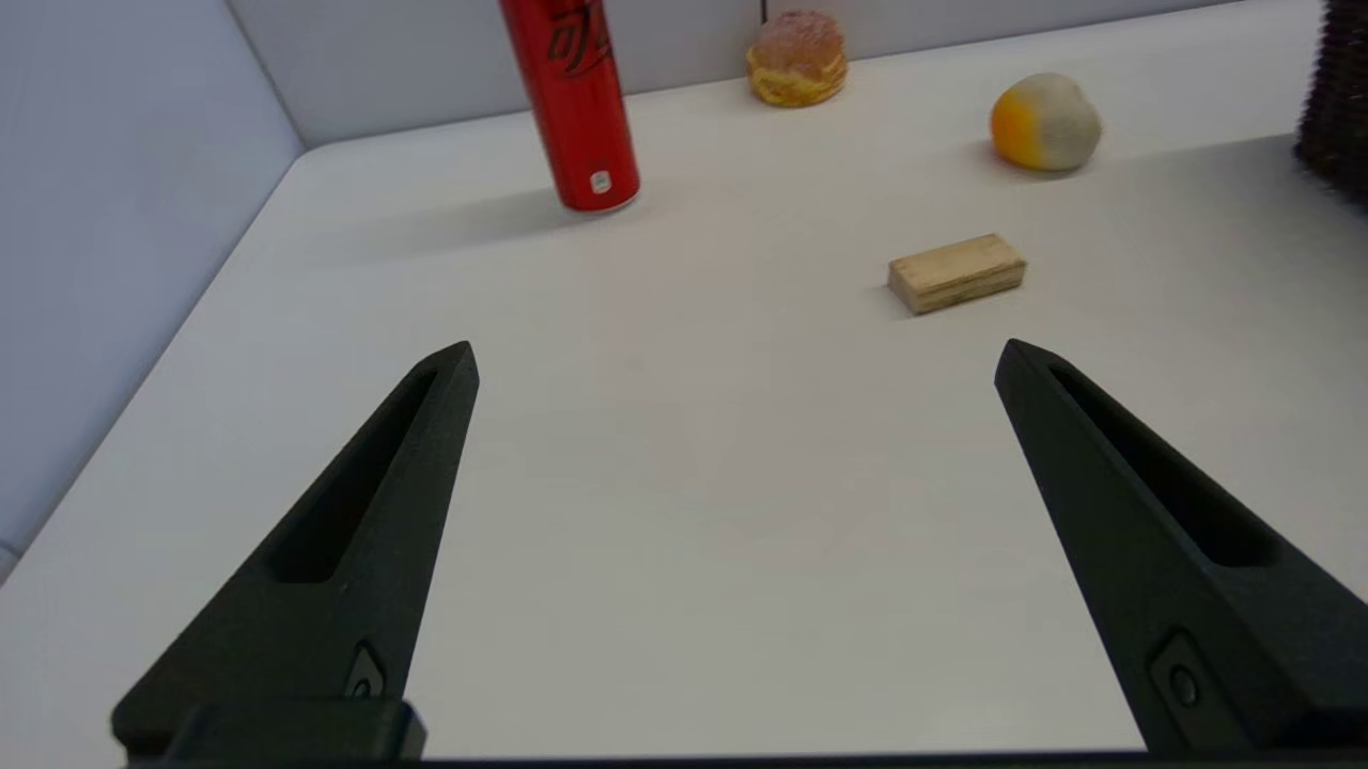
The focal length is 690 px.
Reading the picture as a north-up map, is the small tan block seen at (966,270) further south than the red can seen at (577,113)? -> yes
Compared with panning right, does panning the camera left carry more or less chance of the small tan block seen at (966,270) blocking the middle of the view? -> less
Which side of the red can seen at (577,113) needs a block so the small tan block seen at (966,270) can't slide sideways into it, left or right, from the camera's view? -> right
